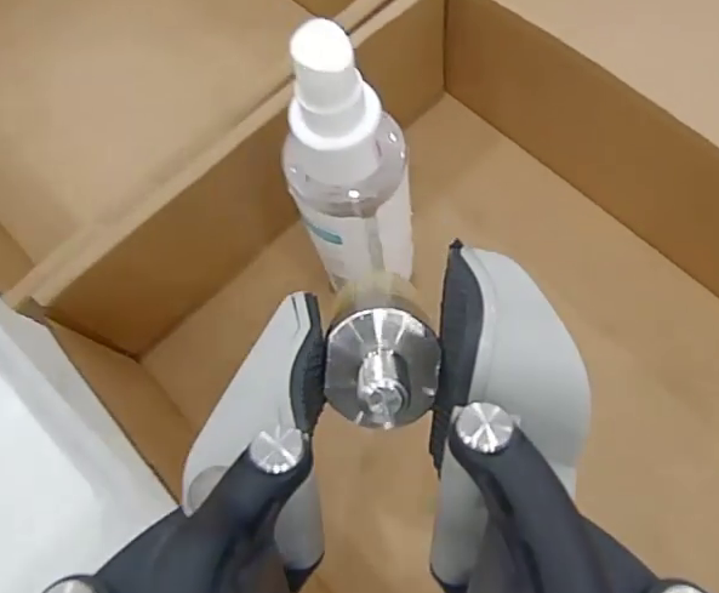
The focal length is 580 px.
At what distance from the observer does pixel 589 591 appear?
0.066 metres

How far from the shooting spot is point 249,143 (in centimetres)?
22.8

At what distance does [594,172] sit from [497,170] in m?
0.047

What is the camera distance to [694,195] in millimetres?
217

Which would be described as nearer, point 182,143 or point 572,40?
point 572,40

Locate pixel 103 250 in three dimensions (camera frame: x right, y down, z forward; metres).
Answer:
(-0.094, -0.017, 0.215)

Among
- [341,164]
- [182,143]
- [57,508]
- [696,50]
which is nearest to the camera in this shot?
[341,164]

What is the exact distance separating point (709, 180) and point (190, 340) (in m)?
0.226

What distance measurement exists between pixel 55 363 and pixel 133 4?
0.847 ft

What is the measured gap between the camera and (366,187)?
174 mm

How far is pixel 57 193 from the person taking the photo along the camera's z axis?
12.10 inches

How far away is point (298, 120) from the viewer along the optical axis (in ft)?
0.532

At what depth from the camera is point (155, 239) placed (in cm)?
22.8

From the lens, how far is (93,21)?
34.8 cm

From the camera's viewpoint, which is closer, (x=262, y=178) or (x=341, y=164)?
(x=341, y=164)

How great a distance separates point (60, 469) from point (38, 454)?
13mm

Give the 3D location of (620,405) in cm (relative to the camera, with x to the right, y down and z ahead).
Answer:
(10.6, 4.5, 23.2)

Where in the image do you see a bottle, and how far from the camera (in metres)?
(349,165), 0.165 metres
